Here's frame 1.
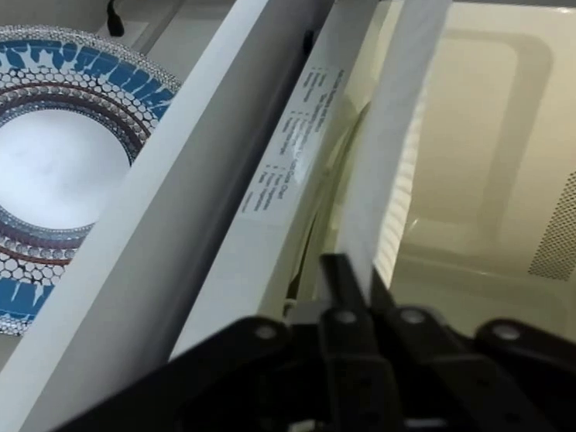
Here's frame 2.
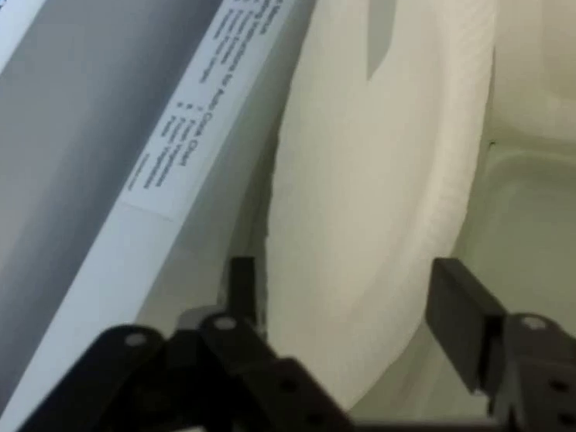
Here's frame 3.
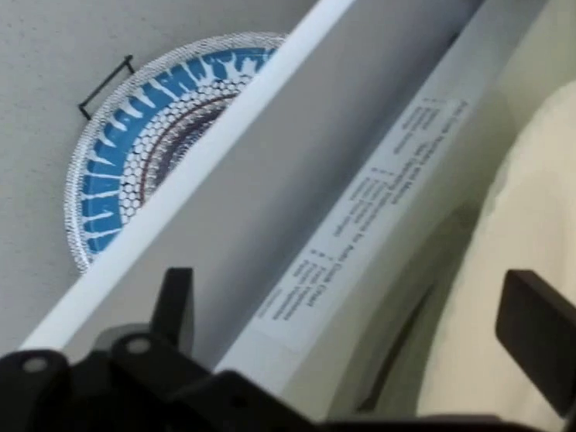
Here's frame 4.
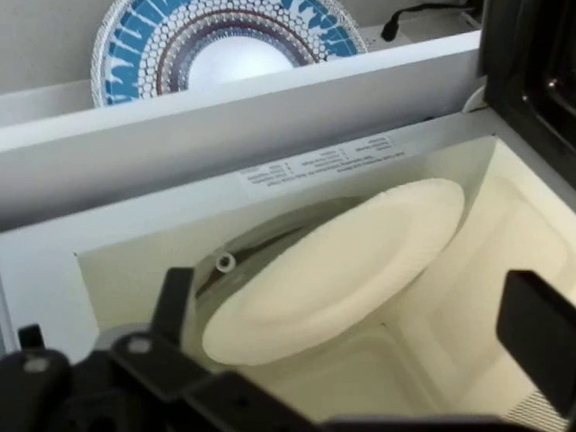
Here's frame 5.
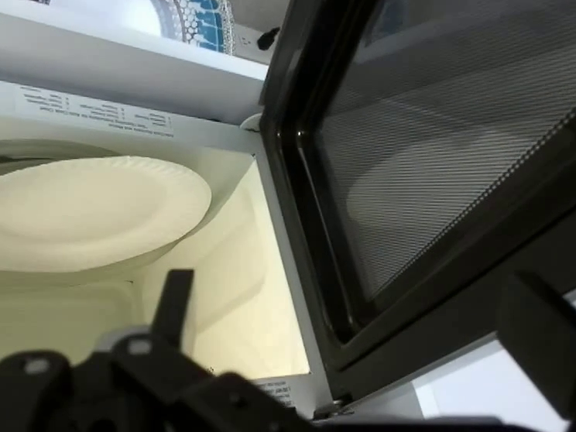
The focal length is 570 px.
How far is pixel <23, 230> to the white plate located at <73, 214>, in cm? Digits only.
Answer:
5.1
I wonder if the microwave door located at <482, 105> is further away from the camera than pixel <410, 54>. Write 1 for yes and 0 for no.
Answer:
0
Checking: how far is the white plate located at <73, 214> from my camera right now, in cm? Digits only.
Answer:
48.0
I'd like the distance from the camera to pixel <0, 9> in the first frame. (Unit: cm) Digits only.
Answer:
76.5
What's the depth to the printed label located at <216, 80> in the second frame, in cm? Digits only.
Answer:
18.6
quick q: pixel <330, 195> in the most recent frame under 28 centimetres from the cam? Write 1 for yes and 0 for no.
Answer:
0
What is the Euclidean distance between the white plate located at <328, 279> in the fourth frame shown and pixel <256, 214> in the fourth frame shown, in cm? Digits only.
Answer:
12.1
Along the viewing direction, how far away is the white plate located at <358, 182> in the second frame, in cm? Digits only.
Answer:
23.6
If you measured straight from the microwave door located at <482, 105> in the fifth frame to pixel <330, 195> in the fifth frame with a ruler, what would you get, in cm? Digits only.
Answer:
16.6
